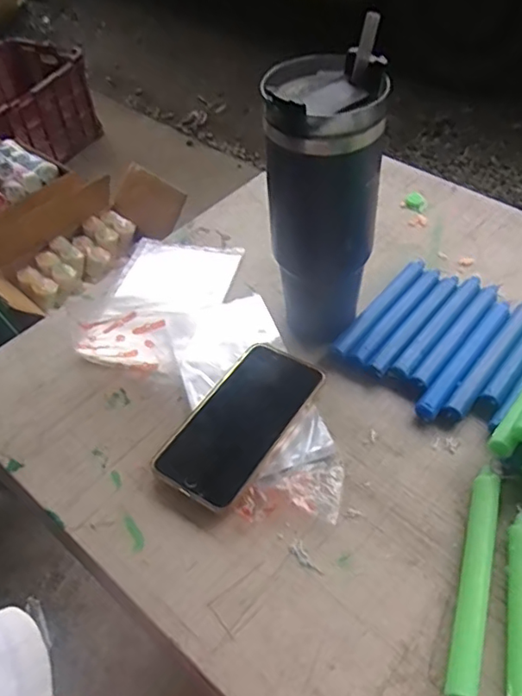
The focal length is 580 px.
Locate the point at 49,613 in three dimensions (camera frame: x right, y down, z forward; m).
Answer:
(-0.408, 0.514, 1.110)

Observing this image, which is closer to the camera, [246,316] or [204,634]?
[204,634]

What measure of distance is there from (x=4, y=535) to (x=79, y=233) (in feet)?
2.54

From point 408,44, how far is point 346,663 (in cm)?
226.7

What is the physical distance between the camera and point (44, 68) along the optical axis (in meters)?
2.18

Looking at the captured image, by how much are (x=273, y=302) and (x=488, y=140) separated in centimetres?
180.0

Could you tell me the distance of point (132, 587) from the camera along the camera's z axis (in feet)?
1.34

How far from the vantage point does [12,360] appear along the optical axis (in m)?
0.56

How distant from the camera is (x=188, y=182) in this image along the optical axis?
203.7 cm

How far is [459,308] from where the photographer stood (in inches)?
21.78

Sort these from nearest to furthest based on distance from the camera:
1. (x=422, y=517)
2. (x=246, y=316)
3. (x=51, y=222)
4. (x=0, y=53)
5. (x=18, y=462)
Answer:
1. (x=422, y=517)
2. (x=18, y=462)
3. (x=246, y=316)
4. (x=51, y=222)
5. (x=0, y=53)

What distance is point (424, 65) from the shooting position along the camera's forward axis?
215.6 centimetres

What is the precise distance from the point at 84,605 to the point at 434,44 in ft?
6.99

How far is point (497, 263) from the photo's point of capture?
0.61 m

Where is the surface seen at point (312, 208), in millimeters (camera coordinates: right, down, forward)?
(41, -109, 453)

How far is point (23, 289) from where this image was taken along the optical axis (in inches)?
55.41

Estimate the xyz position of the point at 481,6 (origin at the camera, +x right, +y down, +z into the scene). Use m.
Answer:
(0.770, -1.188, 2.031)

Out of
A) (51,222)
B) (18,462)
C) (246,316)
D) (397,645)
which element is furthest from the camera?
(51,222)

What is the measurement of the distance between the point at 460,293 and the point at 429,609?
12.00 inches

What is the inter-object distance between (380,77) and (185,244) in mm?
312

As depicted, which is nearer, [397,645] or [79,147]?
[397,645]

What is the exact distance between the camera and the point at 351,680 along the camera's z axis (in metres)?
0.36

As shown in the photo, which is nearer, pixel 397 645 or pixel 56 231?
pixel 397 645
